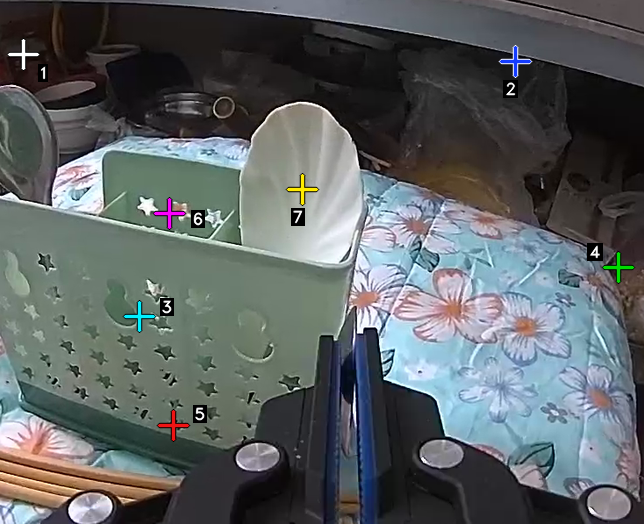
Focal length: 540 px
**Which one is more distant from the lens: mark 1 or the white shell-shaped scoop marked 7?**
Mark 1.

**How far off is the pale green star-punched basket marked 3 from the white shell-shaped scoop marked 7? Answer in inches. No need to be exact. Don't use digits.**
Three inches.

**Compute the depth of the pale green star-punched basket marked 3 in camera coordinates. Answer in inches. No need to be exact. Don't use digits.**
Eight inches.

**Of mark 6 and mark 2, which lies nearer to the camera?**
Mark 6.

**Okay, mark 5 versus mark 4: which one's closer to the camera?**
Mark 5.

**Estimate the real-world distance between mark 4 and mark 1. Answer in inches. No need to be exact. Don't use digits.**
Forty-five inches.

